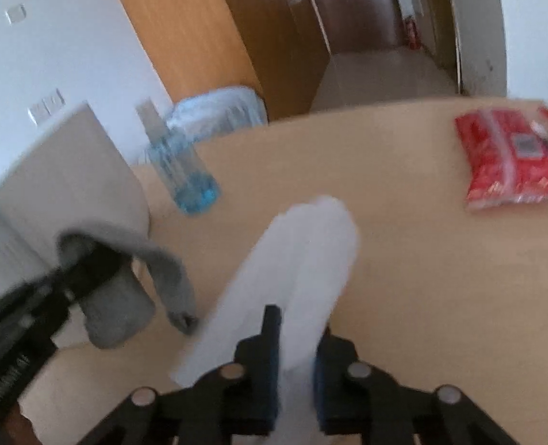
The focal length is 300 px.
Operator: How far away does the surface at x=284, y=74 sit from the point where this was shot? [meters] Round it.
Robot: 1.82 m.
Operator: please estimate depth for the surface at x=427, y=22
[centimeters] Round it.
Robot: 212 cm.
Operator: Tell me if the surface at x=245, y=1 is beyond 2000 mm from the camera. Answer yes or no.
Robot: No.
